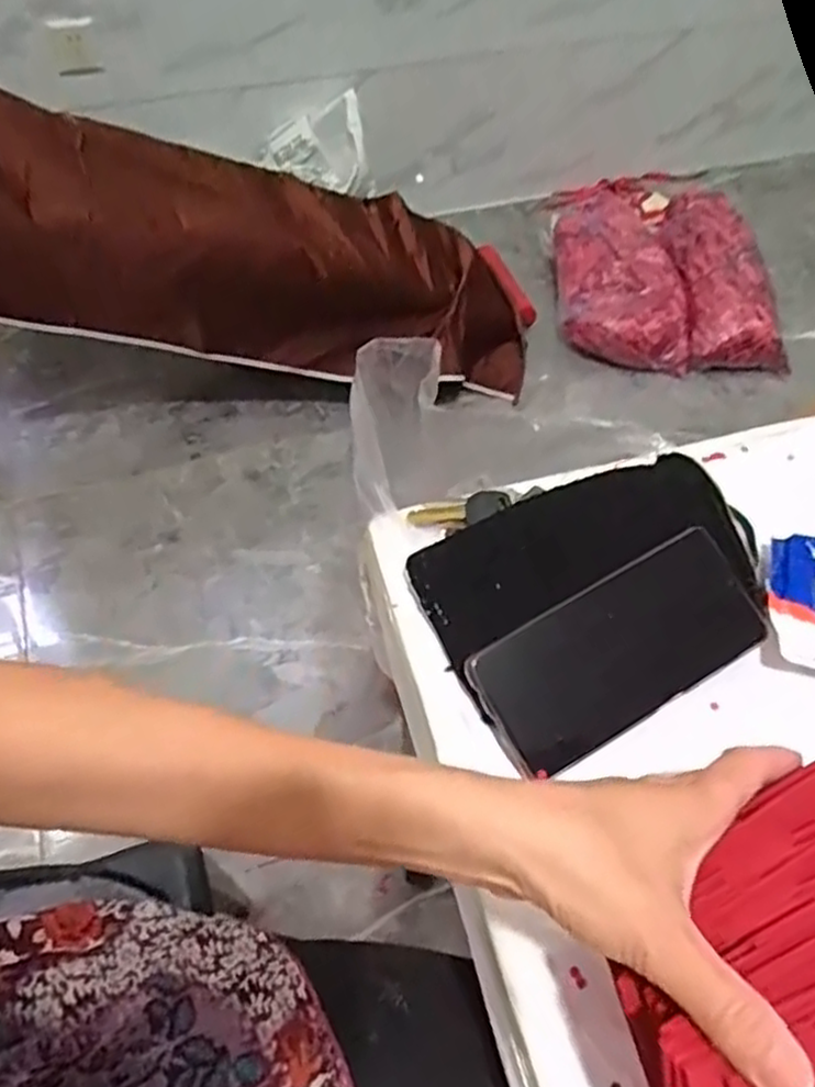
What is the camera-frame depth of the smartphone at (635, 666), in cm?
43.8
